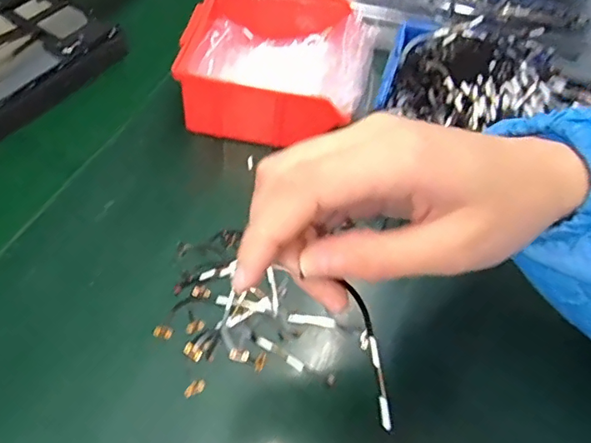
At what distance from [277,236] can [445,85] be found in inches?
9.66

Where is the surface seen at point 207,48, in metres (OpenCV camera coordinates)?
(-0.070, -0.138, 0.403)

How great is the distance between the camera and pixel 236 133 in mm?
411

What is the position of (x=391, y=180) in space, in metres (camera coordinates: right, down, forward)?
(0.031, -0.014, 0.181)

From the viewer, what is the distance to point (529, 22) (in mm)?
463

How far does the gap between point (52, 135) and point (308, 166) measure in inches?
11.53

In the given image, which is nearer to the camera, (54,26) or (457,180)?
(457,180)

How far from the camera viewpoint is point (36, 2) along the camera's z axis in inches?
19.18

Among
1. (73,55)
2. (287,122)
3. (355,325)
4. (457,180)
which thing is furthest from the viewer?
(73,55)

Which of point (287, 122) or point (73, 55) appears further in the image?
point (73, 55)

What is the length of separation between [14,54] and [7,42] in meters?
0.017

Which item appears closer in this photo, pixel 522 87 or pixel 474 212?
pixel 474 212

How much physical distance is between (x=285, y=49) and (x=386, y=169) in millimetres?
304

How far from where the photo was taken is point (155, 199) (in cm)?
42.3

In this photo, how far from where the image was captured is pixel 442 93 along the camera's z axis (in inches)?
14.66

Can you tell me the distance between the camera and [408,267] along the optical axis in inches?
7.55

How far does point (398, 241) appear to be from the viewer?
0.190 meters

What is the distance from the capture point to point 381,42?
47.7cm

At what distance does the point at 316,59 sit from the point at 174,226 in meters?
0.188

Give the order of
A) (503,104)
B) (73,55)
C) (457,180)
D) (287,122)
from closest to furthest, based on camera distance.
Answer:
(457,180) → (503,104) → (287,122) → (73,55)

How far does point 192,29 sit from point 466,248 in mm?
291

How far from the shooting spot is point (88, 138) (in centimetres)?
39.9

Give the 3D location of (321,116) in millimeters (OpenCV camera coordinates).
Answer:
(17, -76, 376)
